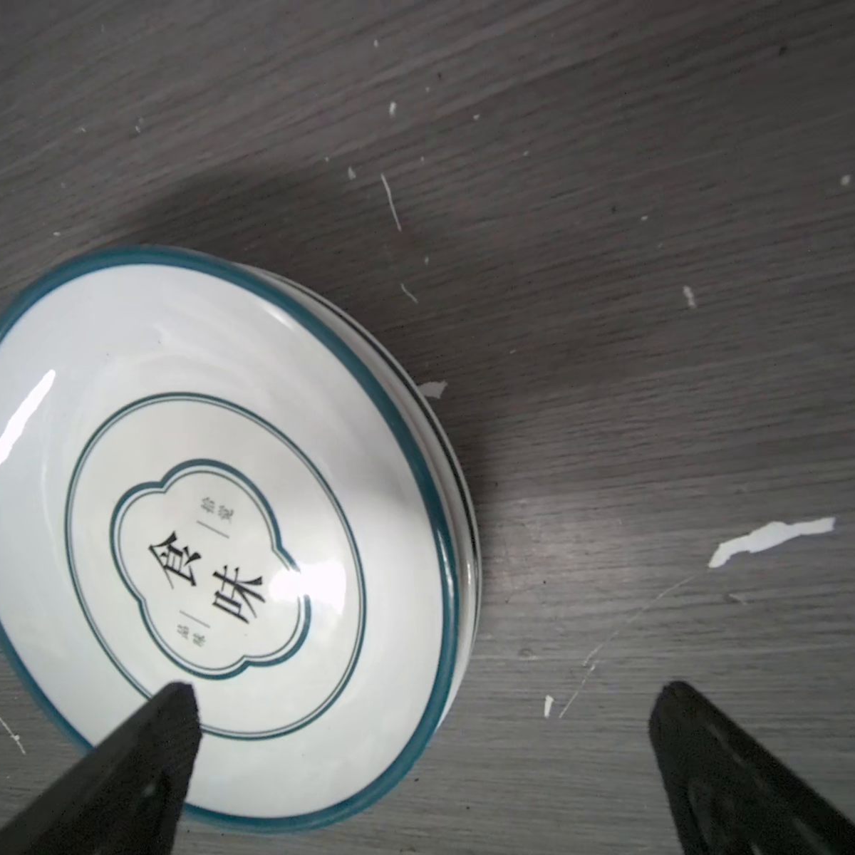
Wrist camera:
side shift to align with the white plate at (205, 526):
7.3 cm left
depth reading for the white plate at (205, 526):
15.2 cm
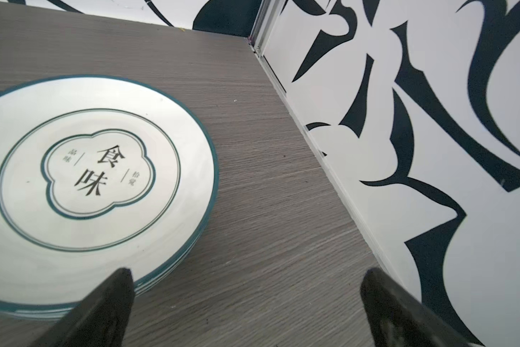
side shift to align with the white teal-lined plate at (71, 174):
15.1 cm left
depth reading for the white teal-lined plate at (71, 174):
19.8 cm
